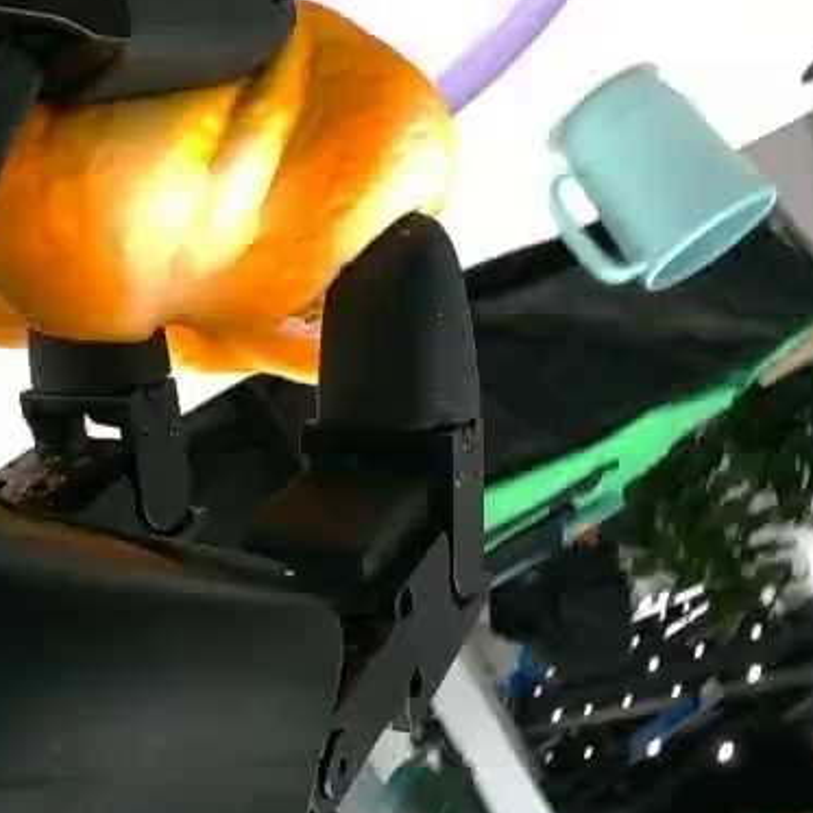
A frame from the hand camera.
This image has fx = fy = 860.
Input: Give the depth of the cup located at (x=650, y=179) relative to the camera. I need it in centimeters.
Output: Approx. 42 centimeters
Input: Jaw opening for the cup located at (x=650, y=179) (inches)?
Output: Approx. 4 inches
